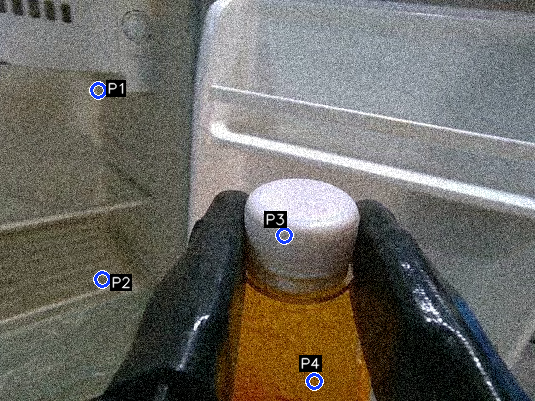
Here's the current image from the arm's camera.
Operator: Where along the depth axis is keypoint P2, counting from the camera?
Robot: 62.1 centimetres.
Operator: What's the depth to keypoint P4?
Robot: 9.1 centimetres.
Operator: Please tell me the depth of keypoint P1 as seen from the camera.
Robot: 67.9 centimetres.
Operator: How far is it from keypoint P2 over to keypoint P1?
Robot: 37.4 centimetres.
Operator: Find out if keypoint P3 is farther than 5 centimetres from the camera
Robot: Yes.
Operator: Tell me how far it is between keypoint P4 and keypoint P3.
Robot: 4.5 centimetres.
